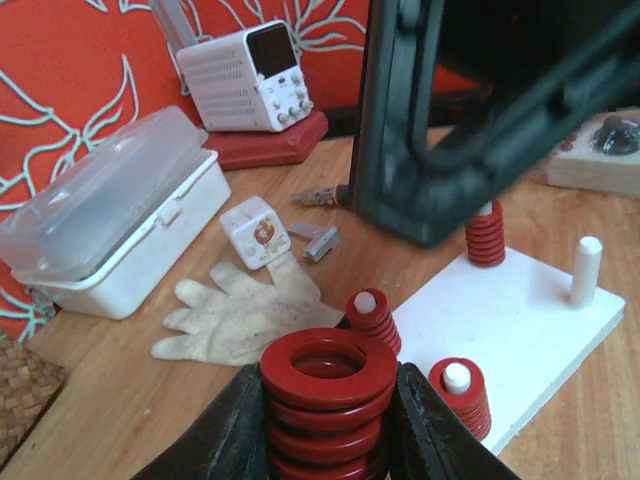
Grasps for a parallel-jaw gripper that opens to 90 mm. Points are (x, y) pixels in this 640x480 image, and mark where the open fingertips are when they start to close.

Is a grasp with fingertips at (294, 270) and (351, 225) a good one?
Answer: Yes

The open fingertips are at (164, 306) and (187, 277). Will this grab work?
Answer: No

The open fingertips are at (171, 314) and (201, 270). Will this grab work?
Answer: Yes

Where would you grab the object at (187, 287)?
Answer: [[173, 309], [199, 274]]

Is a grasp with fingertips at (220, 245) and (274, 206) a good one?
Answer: Yes

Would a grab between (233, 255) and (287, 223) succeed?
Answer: Yes

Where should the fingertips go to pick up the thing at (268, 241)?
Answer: [[226, 252], [283, 215]]

